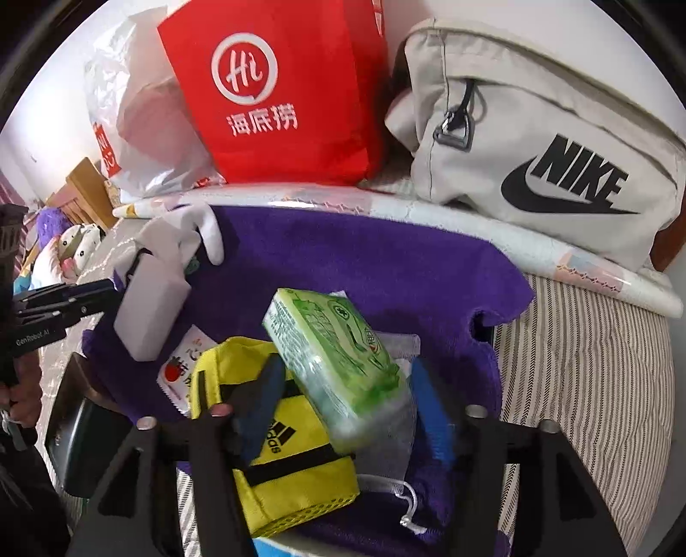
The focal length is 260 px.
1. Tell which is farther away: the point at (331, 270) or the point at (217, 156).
The point at (217, 156)
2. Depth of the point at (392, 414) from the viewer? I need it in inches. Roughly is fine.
4 inches
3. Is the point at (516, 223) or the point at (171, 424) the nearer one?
The point at (171, 424)
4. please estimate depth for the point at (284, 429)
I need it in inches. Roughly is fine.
5 inches
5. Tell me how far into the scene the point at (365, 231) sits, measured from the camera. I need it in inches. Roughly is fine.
8 inches
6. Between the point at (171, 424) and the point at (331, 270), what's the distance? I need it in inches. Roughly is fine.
6 inches
